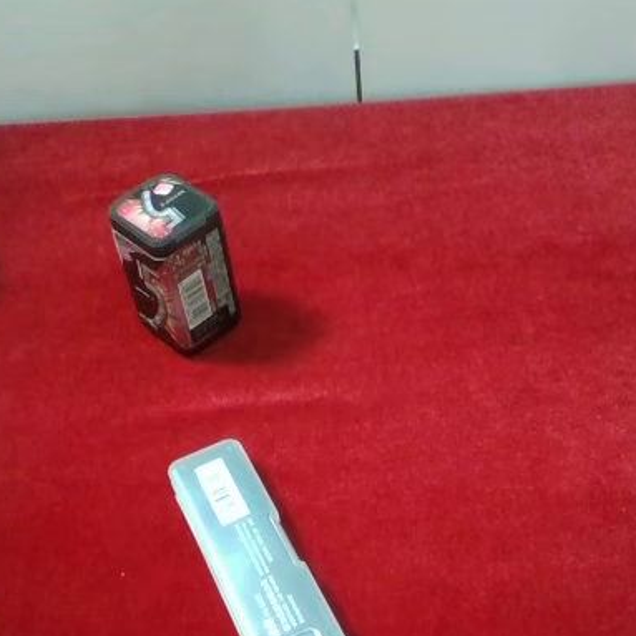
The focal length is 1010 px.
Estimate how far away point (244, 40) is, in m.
0.642
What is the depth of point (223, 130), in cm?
64.4
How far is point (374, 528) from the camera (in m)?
0.444
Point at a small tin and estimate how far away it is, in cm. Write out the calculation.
Position in the image: (166, 223)
Edge pixels: (151, 180), (206, 344)
Size in the image = √((206 - 151)² + (344 - 180)²) = 173 px
Actual size ≈ 8.5 cm
Distance from the camera = focal length · actual size / size in the image = 1010 · 8.5 / 173 = 49.6 cm
